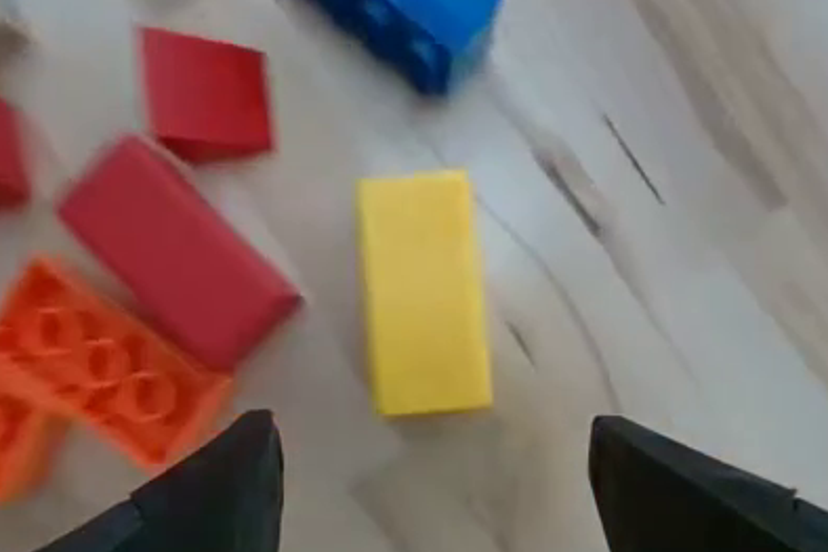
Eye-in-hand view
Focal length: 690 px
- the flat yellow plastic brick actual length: 6.1 cm
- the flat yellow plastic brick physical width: 3.1 cm
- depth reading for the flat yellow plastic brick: 17.3 cm
